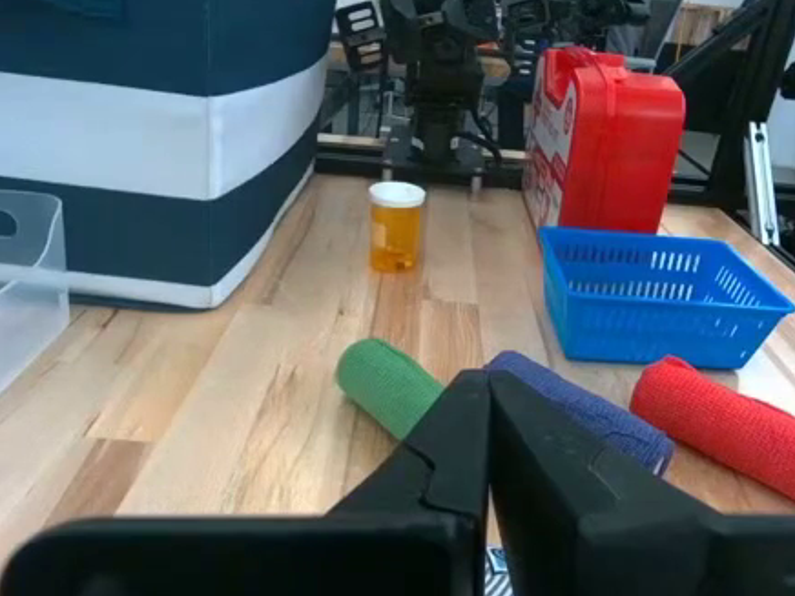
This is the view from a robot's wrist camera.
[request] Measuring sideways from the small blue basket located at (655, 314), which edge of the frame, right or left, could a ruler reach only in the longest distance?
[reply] left
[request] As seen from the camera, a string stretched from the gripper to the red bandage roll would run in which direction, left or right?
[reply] right
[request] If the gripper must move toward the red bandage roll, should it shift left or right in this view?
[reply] right
